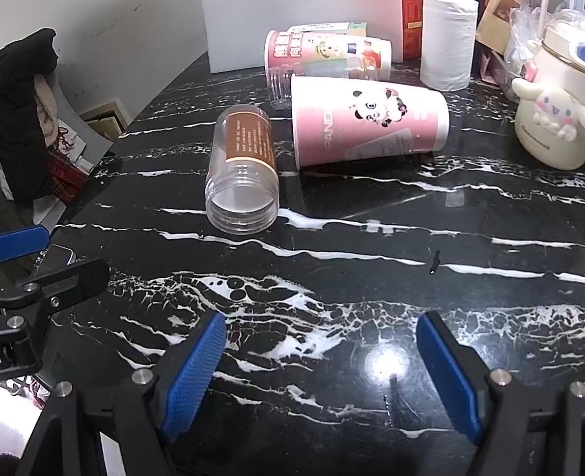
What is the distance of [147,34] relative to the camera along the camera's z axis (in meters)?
0.656

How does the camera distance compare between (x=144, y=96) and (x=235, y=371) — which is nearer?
(x=235, y=371)

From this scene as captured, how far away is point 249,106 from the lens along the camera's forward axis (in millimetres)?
278

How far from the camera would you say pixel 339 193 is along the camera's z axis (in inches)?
10.42

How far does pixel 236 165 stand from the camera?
219 mm

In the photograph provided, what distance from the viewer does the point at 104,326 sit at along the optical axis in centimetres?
23.0

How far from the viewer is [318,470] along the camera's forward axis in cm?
14.2

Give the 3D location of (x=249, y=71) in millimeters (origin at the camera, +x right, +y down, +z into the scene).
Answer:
(-83, -299, 482)

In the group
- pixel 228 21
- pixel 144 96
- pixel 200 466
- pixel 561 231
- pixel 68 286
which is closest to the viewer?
pixel 68 286

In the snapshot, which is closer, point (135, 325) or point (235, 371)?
point (235, 371)

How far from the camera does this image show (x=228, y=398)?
180 millimetres

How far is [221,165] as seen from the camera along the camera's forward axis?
224 mm

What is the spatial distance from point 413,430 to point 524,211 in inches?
8.17

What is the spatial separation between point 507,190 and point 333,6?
372mm

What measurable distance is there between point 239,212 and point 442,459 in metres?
0.224

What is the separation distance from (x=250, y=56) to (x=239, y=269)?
1.390 ft

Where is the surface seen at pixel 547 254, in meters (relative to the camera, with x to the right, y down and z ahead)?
(0.210, 0.016, 0.183)

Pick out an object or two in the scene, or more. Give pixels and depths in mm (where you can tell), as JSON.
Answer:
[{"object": "white paper roll", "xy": [450, 40], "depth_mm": 284}, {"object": "transparent plastic jar", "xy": [243, 166]}, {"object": "cream cartoon kettle", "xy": [562, 99], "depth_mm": 162}, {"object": "matt pink paper cup", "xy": [368, 122], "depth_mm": 236}, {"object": "polished black marble-look table", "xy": [494, 336], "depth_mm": 163}, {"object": "black marble table", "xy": [494, 206], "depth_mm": 223}]
